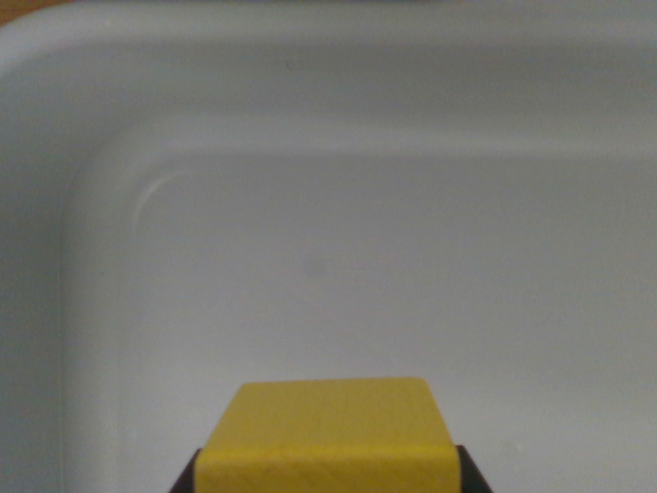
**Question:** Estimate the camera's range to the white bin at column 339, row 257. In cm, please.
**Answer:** 37.4 centimeters

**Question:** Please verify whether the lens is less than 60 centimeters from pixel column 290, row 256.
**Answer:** Yes

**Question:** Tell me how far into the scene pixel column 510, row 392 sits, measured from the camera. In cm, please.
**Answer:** 37.9 centimeters

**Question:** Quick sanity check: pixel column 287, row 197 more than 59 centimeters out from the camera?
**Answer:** No

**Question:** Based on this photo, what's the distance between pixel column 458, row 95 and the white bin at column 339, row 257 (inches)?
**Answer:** 4.5 inches

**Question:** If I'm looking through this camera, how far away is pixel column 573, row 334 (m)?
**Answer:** 0.374 meters

